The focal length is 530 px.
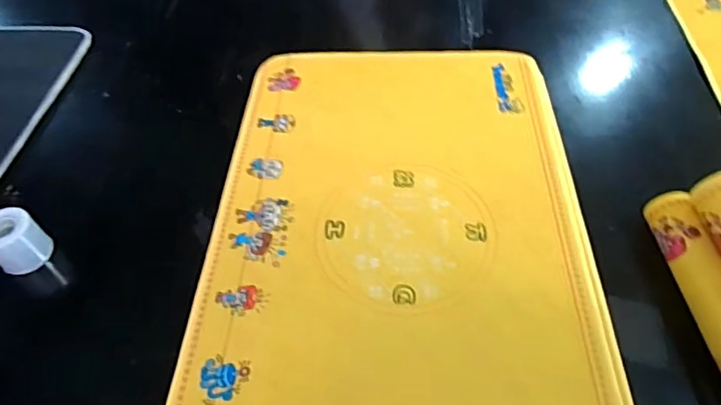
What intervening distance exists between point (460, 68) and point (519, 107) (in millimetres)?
142

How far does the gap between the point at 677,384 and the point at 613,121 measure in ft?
1.514

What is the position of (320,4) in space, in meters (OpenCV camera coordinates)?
(-0.102, -0.505, 1.330)

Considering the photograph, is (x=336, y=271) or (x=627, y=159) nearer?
(x=336, y=271)

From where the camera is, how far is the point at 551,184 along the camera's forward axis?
2.560 feet

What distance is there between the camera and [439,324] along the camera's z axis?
25.69 inches

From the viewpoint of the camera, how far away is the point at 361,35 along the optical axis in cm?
141.6

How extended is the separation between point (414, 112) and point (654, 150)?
0.380 meters

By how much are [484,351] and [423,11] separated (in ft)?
3.359

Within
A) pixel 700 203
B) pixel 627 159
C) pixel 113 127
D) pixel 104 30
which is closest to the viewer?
pixel 700 203

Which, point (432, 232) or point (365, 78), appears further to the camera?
point (365, 78)

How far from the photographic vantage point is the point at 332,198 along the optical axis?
2.555 feet

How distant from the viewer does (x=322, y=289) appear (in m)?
0.685

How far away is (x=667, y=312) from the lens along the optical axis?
65.4cm

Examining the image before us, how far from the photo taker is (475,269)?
0.699 meters

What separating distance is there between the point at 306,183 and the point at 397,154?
0.149m

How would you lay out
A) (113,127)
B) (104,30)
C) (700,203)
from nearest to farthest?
(700,203)
(113,127)
(104,30)

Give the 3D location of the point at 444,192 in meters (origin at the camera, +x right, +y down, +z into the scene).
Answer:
(0.122, -0.017, 0.777)

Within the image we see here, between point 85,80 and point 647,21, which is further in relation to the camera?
point 647,21

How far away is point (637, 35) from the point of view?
1.064 meters

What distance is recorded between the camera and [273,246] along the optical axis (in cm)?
73.1

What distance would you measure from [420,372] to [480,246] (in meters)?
0.194

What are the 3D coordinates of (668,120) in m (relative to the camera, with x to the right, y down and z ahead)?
(0.508, -0.137, 0.870)
